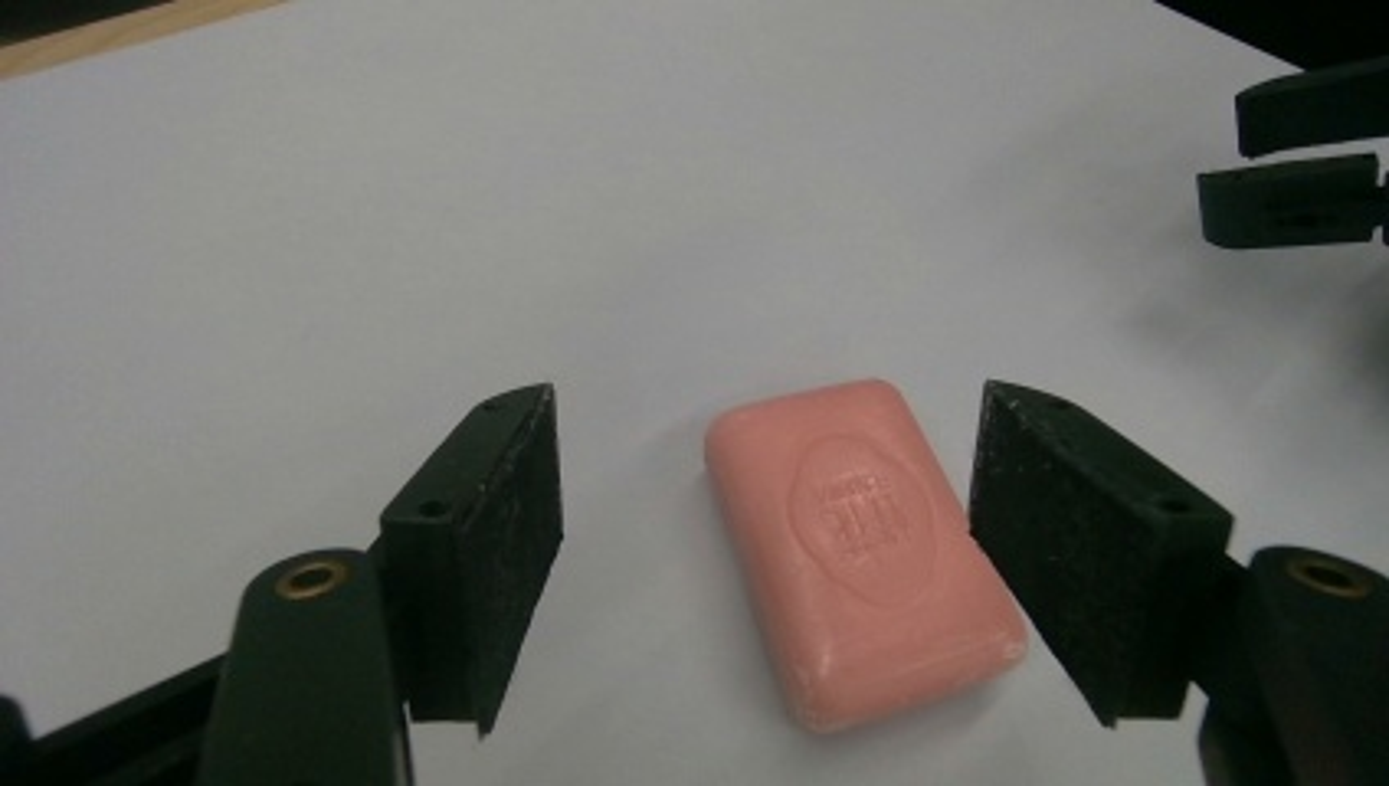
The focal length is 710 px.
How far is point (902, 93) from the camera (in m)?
0.302
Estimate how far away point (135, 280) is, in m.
0.230
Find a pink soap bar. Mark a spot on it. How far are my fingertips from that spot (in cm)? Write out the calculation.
Where the fingertips would meet: pixel (759, 434), depth ≈ 11.2 cm
Pink soap bar: pixel (889, 617), depth ≈ 14.8 cm
Forward = object depth - fingertip depth = 14.8 - 11.2 = 3.6 cm
Right of the fingertips ≈ 3.1 cm
Down from the fingertips ≈ 4.1 cm
Total distance = sqrt(forward^2 + right^2 + down^2) = sqrt(3.6^2 + 3.1^2 + 4.1^2) = 6.3 cm
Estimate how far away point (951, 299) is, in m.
0.234
